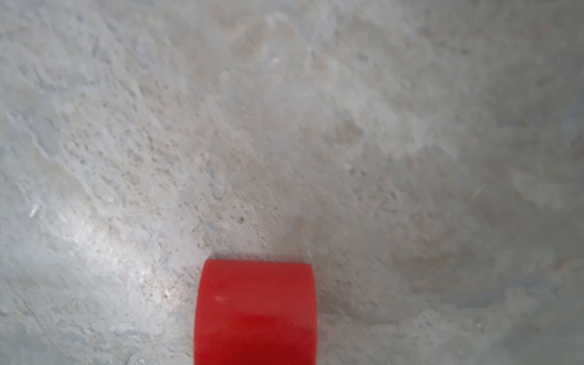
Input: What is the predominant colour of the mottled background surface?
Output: Predominantly grey
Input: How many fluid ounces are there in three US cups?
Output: There are 24 US fluid ounces in three US cups.
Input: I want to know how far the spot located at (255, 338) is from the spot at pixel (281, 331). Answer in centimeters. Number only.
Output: 0.7
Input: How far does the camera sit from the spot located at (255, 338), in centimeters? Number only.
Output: 7.2
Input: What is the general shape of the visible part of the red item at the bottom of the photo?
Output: Its visible part is roughly rectangular, with slightly curved sides.
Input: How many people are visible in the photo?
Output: There are no people visible in the photo.
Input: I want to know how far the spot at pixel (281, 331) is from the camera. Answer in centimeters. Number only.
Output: 7.3
